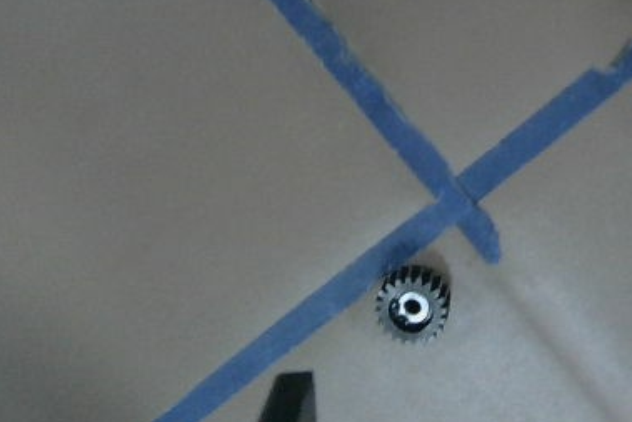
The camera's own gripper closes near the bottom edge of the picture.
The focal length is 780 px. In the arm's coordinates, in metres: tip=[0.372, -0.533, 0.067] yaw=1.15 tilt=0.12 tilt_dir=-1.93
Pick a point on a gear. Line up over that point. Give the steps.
Gear: pixel (412, 301)
Where the gripper would land: (490, 286)
Gap right in the image ≈ -0.023 m
Gap up in the image ≈ -0.004 m
Image right, in the arm's axes = (cos(yaw), sin(yaw)) = (cos(1.15), sin(1.15)) = (0.408, 0.913)
Image up, in the arm's axes = (-sin(yaw), cos(yaw)) = (-0.913, 0.408)
Move = gap right × image right + gap up × image up = -0.023 × (0.408, 0.913) + (-0.004) × (-0.913, 0.408) = (-0.006, -0.023) m
Goal = tip + move = (0.372, -0.533) + (-0.006, -0.023) = (0.366, -0.556) m
Length of the move = √((-0.006)² + (-0.023)²) = 0.024 m
Lined up to begin with (within 0.02 m)? 0.024 ≥ 0.02, so no
